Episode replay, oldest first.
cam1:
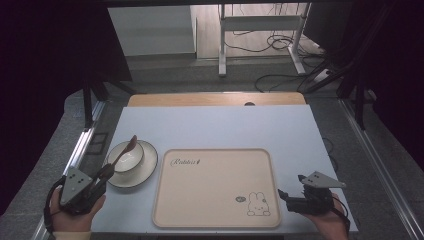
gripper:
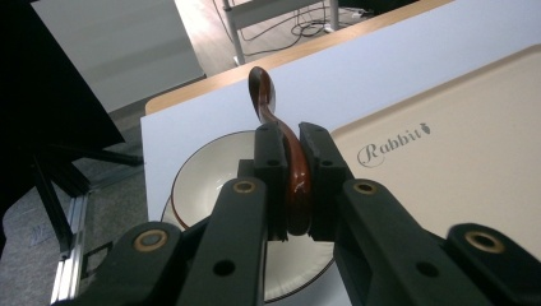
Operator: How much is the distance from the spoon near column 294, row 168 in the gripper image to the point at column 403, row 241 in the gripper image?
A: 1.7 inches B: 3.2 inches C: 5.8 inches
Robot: A: 1.7 inches
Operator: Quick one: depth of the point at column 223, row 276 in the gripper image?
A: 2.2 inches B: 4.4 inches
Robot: A: 2.2 inches
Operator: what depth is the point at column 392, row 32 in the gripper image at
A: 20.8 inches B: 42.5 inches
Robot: A: 20.8 inches
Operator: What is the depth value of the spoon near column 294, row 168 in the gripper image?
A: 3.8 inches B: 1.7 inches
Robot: A: 3.8 inches
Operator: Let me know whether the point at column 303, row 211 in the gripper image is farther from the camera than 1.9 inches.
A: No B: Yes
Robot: B: Yes
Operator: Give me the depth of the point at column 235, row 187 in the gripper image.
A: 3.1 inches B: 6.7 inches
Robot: A: 3.1 inches
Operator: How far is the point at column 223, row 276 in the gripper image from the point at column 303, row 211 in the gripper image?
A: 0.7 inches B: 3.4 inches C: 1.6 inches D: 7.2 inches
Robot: C: 1.6 inches
